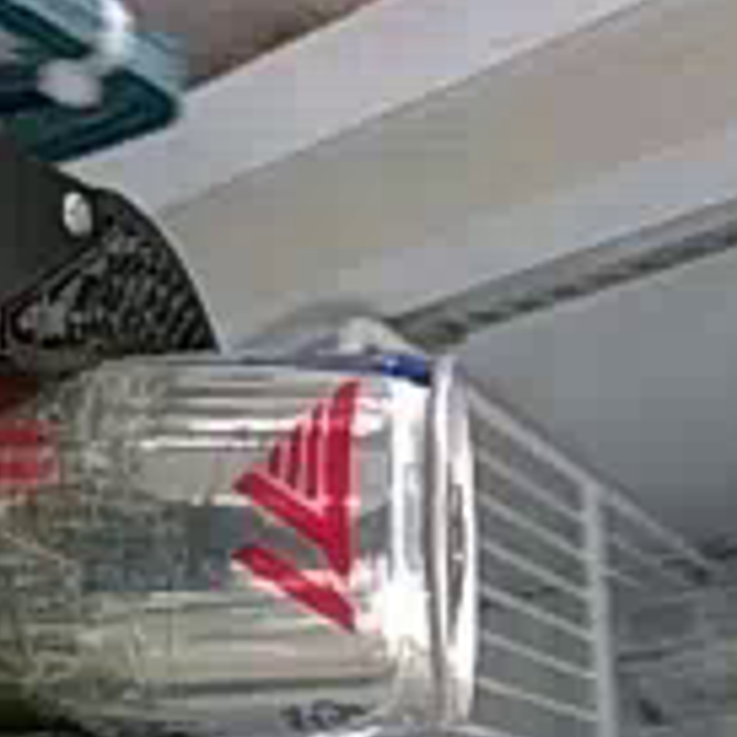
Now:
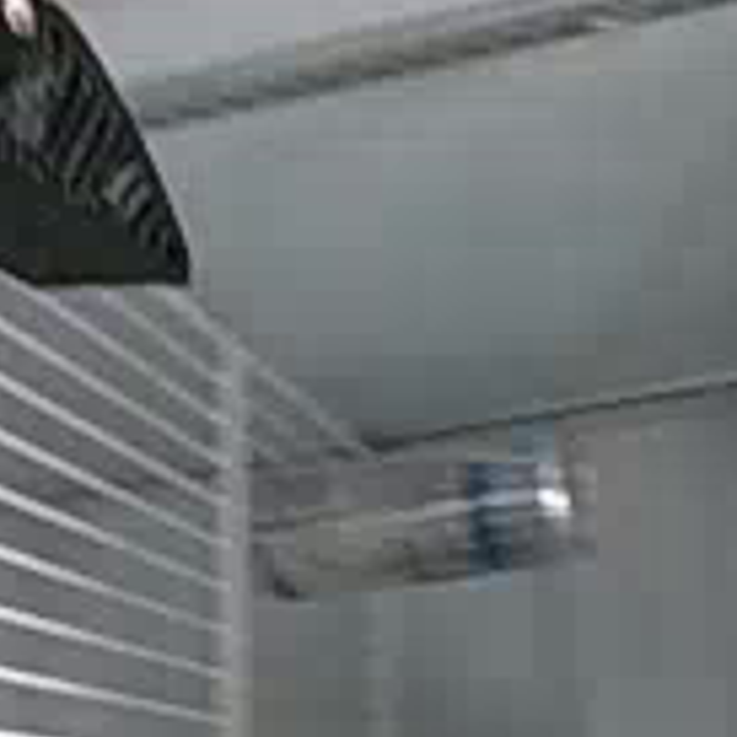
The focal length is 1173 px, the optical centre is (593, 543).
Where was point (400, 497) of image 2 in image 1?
out of view
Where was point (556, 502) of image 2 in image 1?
out of view
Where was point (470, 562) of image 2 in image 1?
out of view
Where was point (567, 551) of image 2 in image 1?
out of view
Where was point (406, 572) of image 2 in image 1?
out of view
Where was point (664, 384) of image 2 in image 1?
out of view
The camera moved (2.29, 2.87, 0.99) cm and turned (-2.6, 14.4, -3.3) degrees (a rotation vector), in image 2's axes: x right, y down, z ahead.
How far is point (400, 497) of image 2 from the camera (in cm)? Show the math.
Same point in image 1: out of view, so can't triangulate
Depth by eye ≈ 44.5 cm
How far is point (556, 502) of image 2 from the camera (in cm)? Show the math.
Same point in image 1: out of view, so can't triangulate
Depth by eye ≈ 43.5 cm
